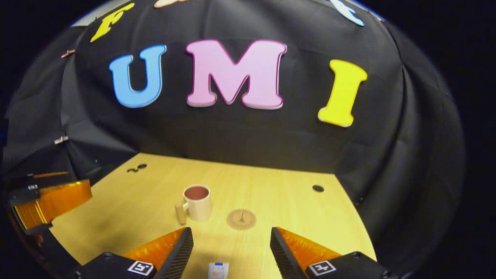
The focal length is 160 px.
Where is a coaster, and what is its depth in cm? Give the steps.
Location: (241, 219)
Endpoints: (226, 219), (256, 219)
Size in the image = 256 - 226 = 30 px
True size ≈ 8.7 cm
Depth = focal length × true size / size in the image = 160 × 8.7 / 30 = 46.4 cm
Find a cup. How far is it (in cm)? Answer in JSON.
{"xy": [198, 203], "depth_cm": 38.9}
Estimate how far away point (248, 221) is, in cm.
42.5
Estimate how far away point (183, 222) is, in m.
0.390
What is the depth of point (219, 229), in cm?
39.9
